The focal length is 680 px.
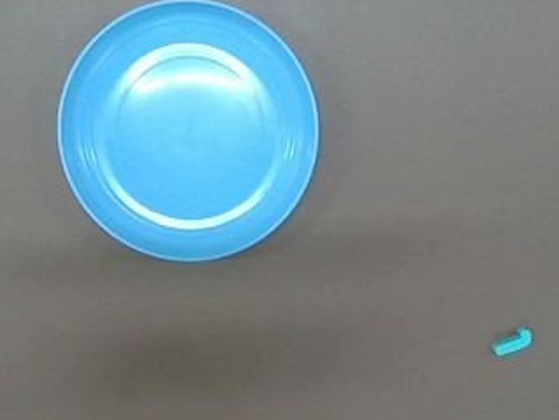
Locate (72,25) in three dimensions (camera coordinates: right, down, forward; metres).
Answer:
(-0.159, -0.141, 0.519)

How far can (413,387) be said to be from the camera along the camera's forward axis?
589mm

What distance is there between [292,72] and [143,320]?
0.233 m

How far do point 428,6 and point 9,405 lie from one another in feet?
1.547

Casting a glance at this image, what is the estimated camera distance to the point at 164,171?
1.756ft

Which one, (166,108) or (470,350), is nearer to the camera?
(166,108)

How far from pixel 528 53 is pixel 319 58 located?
16.6 centimetres

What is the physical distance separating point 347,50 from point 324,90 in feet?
0.116

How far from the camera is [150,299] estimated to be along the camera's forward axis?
55.5 cm

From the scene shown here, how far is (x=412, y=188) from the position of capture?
1.848 feet

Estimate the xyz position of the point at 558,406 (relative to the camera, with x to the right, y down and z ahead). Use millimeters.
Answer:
(243, 173, 605)

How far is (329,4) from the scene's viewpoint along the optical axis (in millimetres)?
536

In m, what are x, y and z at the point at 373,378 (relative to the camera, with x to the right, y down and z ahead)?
(0.080, 0.145, 0.584)

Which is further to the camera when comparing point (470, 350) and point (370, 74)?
point (470, 350)

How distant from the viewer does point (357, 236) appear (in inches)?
22.22

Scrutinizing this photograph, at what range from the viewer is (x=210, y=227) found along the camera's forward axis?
0.541 m

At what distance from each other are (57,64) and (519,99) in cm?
36.5

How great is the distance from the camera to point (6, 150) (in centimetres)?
52.6

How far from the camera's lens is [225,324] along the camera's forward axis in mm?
564

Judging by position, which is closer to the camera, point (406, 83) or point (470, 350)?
point (406, 83)

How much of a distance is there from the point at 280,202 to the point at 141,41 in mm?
163
